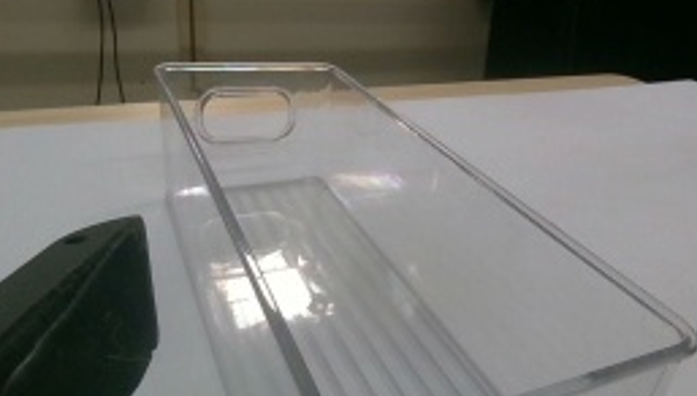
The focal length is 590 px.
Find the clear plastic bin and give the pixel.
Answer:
[391,283]

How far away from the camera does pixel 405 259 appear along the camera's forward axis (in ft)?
0.929

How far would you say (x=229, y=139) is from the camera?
0.341 m

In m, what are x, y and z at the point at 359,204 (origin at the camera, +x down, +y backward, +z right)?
(0.004, -0.330, 0.006)

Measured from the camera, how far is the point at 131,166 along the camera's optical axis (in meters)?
0.371

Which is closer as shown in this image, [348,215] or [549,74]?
[348,215]

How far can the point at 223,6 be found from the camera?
1518mm

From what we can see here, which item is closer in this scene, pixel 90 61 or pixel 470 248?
pixel 470 248

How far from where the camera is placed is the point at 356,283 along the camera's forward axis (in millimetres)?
278

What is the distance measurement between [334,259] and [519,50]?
136.6cm

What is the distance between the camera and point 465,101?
0.541 m

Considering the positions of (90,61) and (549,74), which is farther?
(549,74)

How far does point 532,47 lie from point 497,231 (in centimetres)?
144.2

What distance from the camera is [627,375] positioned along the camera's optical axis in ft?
0.435

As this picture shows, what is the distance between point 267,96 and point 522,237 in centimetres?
18.8

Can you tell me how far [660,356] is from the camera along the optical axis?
0.136 m

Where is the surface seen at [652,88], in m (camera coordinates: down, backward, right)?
(-0.123, -0.644, 0.340)

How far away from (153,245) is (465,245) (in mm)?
160
